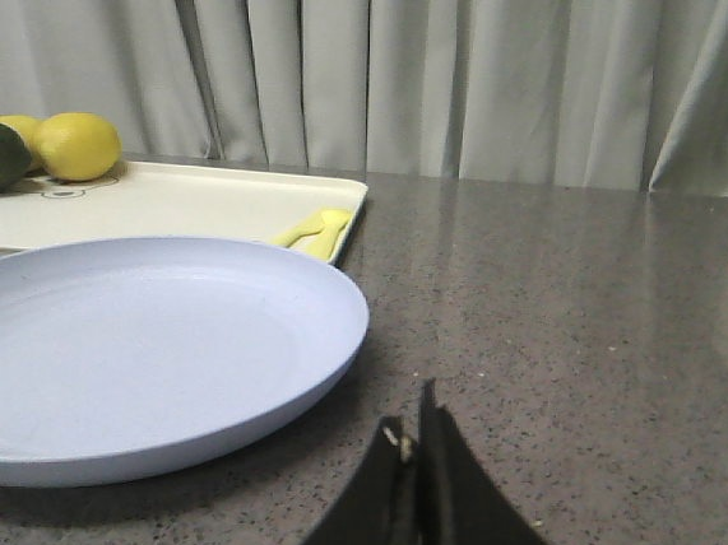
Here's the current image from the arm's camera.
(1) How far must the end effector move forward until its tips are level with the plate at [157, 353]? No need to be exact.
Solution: About 20cm along the axis.
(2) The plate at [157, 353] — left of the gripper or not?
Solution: Yes.
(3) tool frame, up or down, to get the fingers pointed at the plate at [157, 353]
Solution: You'd move down.
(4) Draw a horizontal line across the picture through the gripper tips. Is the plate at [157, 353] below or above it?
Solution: In the picture, the plate at [157, 353] is above the gripper tips.
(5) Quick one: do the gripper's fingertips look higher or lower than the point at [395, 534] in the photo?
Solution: In the photo, the gripper's fingertips appear higher than the point at [395, 534].
